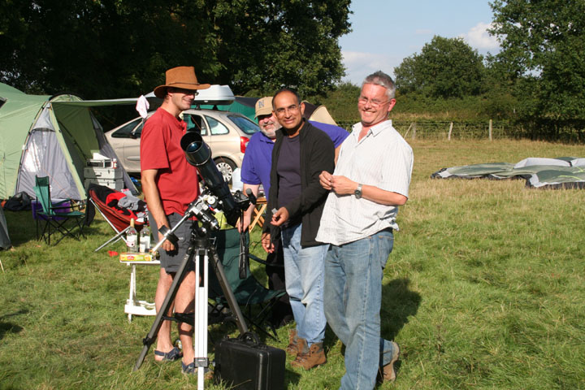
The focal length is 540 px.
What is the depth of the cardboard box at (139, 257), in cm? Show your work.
Edges: (119, 257), (154, 256)
Physical span ≈ 29.9 cm
Span in the image = √((154 - 119)² + (257 - 256)²) = 35 px
Depth = focal length · physical span / span in the image = 540 · 29.9 / 35 = 461.3 cm
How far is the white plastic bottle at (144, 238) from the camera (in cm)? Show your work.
Edges: (144, 224), (144, 253)
Physical span ≈ 26.3 cm
Span in the image = 253 - 224 = 29 px
Depth = focal length · physical span / span in the image = 540 · 26.3 / 29 = 489.7 cm
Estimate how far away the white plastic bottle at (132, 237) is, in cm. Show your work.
Edges: (132, 218), (132, 253)
Physical span ≈ 34.8 cm
Span in the image = 253 - 218 = 35 px
Depth = focal length · physical span / span in the image = 540 · 34.8 / 35 = 536.9 cm
